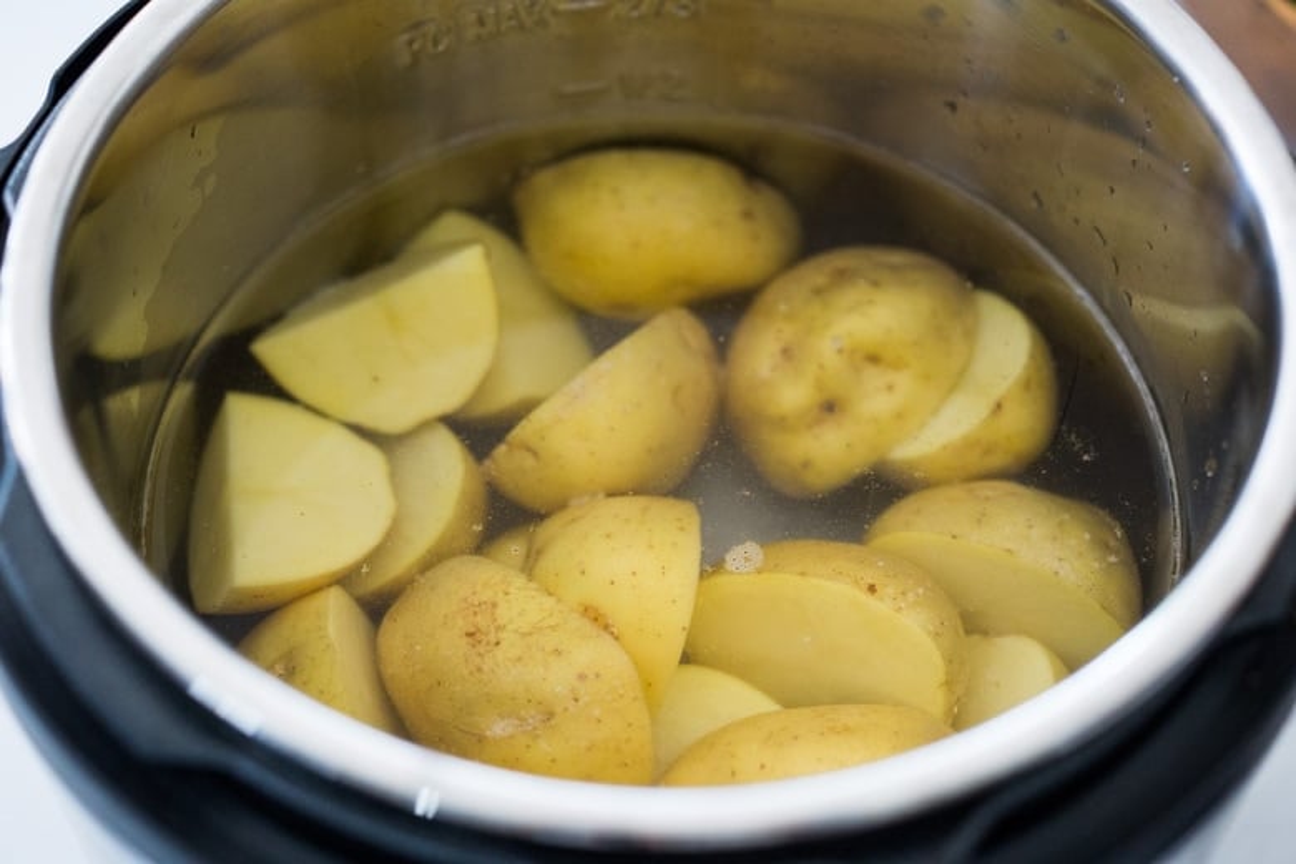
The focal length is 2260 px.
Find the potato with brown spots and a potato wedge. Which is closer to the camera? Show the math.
Potato with brown spots: at (844, 363), depth: about 45.8 cm
Potato wedge: at (801, 741), depth: about 37.9 cm
Compare the depths: 37.9 < 45.8
Closer: potato wedge
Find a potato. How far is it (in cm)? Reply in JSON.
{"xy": [653, 228], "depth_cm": 48.3}
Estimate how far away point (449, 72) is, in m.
0.49
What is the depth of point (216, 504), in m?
0.44
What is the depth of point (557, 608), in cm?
40.6
